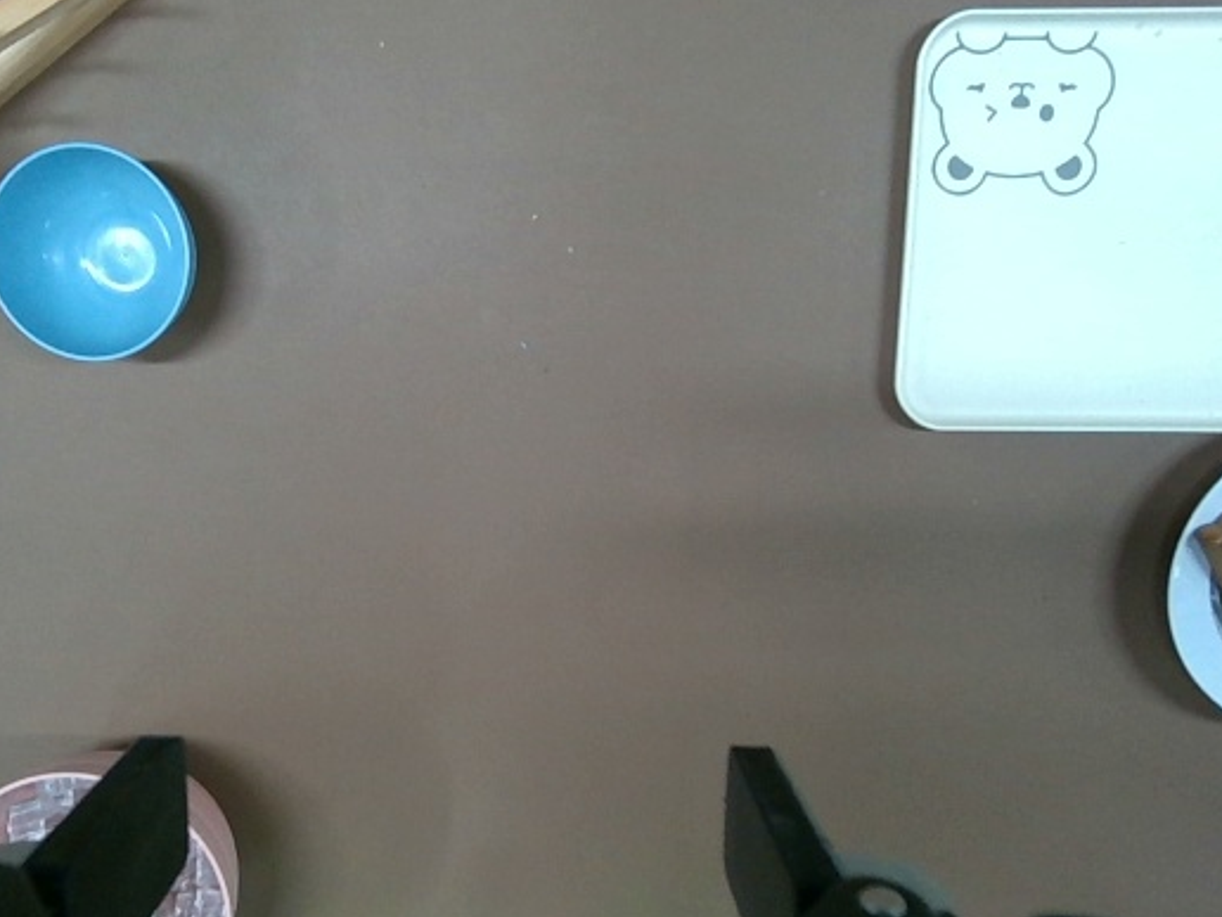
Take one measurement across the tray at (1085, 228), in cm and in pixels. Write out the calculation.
Actual span ≈ 26.7 cm
Opposite edges: (1081, 10), (1081, 427)
Span in the image = 427 - 10 = 417 px
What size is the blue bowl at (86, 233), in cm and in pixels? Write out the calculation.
Actual span ≈ 13.1 cm
Opposite edges: (15, 323), (157, 181)
Span in the image = √((157 - 15)² + (323 - 181)²) = 201 px
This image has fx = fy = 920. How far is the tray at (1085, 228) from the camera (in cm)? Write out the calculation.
Depth = focal length · actual span / span in the image = 920 · 26.7 / 417 = 58.9 cm
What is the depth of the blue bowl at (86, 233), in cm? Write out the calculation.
Depth = focal length · actual span / span in the image = 920 · 13.1 / 201 = 60.0 cm
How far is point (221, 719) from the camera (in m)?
0.681
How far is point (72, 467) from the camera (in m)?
0.653
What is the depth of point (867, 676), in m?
0.655
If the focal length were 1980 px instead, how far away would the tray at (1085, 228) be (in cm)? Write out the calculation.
Depth = focal length · actual span / span in the image = 1980 · 26.7 / 417 = 126.8 cm
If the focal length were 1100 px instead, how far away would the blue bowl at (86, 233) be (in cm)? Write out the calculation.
Depth = focal length · actual span / span in the image = 1100 · 13.1 / 201 = 71.7 cm
